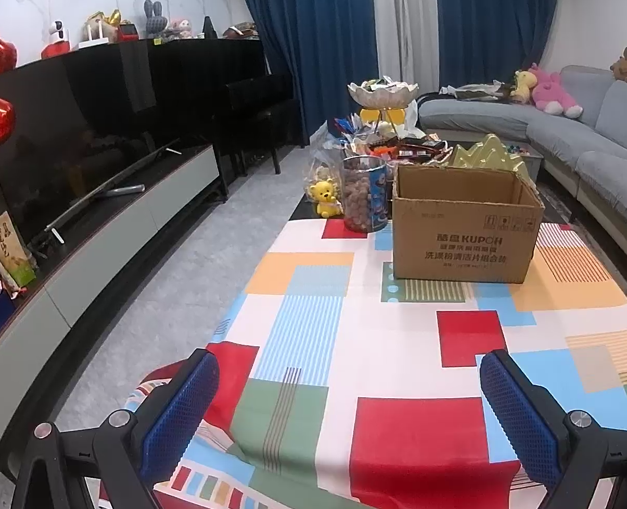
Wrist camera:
Estimate the camera's range to the spot at column 400, row 335. The estimated depth of the spot at column 400, row 335 from the camera is 42.6 centimetres.
Which sits closer to the camera, the spot at column 605, row 256 or the spot at column 589, row 128, in this frame? Out of the spot at column 605, row 256 and the spot at column 589, row 128, closest to the camera is the spot at column 605, row 256.
How far away from the viewer does the spot at column 126, row 92 sit? Looking through the camera, the spot at column 126, row 92 is about 137.8 centimetres away.
What's the distance from my viewpoint to the spot at column 265, row 264? From the lens, the spot at column 265, row 264 is about 62.5 centimetres away.
